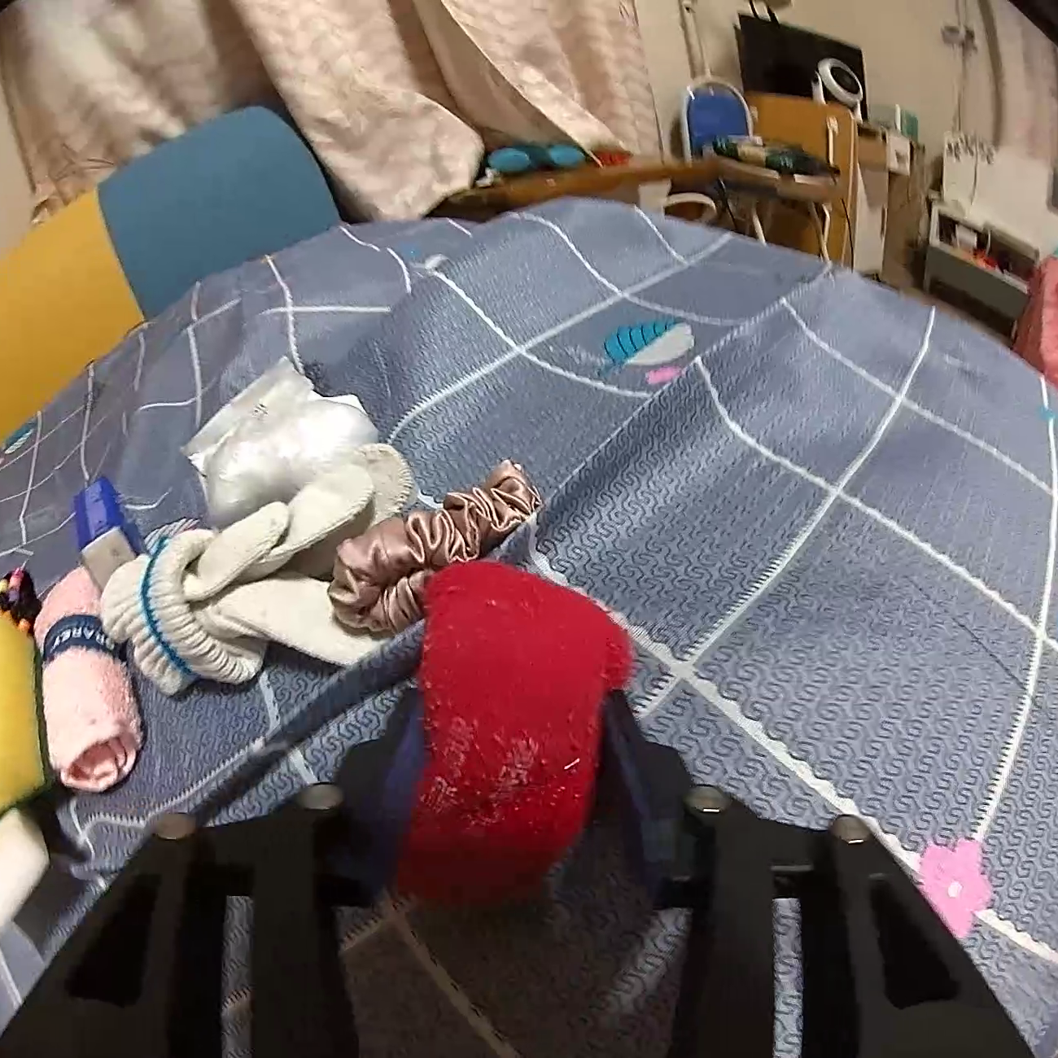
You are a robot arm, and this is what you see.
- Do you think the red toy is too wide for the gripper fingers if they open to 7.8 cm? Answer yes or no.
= No.
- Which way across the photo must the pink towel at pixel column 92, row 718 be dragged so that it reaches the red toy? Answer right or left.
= right
